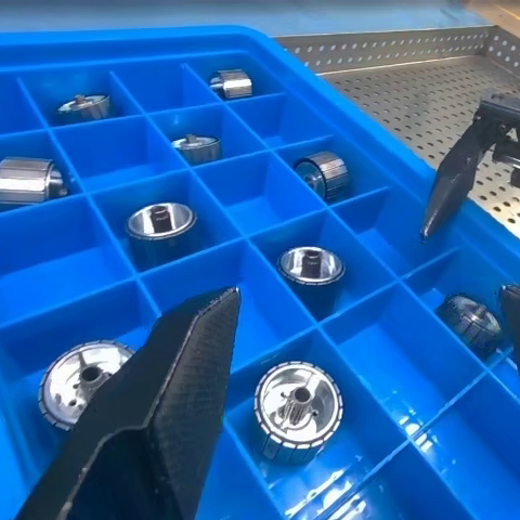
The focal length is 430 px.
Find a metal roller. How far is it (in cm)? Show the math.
Location: (299, 408)
Endpoints: (299, 362), (299, 463)
Size in the image = 463 - 362 = 101 px
Real size ≈ 3.9 cm
Distance = focal length · real size / size in the image = 430 · 3.9 / 101 = 16.6 cm
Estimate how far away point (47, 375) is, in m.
0.156
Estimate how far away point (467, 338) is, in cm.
21.4
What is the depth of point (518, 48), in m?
0.598
